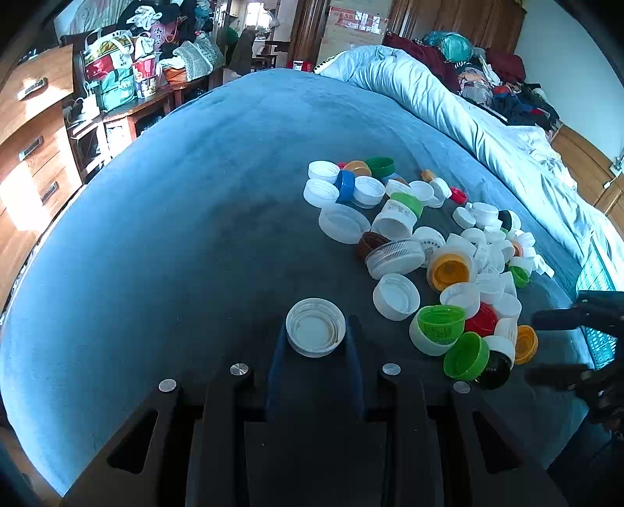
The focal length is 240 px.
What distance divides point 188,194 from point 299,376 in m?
0.166

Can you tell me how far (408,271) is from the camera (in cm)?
14.9

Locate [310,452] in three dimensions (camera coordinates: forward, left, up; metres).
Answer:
(0.084, 0.001, -0.085)

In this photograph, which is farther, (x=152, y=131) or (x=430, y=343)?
(x=152, y=131)

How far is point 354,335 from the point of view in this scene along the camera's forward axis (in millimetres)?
102

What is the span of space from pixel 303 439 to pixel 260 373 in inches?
1.72

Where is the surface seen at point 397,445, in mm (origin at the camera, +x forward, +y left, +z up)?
(46, -22, -47)

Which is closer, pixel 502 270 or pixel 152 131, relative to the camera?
pixel 502 270

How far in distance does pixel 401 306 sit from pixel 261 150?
22.2 cm

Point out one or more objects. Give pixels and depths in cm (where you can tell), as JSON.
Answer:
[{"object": "cluttered table", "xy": [151, 101], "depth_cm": 69.3}, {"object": "blue bedspread", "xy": [175, 233], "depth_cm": 14.9}, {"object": "wooden dresser", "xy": [27, 136]}, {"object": "rumpled duvet", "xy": [429, 90], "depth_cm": 61.6}, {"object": "white cap", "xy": [316, 332], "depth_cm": 11.4}, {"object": "light blue basket", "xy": [596, 273]}]

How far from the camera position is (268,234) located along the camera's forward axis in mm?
165

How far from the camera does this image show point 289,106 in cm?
40.2

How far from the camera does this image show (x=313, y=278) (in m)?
0.148

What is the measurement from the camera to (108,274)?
115 millimetres

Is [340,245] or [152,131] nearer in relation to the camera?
[340,245]

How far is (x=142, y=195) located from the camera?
16.7 centimetres

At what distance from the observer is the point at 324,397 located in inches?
4.03

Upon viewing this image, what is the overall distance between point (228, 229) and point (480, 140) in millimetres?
758
